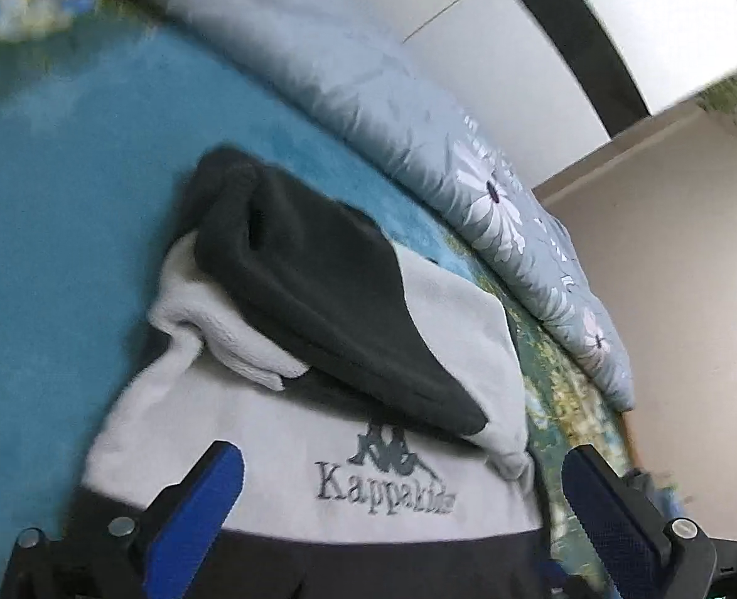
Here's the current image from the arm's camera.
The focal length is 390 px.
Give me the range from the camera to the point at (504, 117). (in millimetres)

It's roughly 1645 mm from the lens.

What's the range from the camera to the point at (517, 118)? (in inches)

Approximately 64.6 in.

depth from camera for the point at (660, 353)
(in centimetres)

About 189.2 cm.

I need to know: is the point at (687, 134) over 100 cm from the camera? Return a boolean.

True

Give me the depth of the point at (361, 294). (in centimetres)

Around 26.8 cm.

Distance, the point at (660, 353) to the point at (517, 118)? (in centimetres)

Estimated: 166.4 cm.

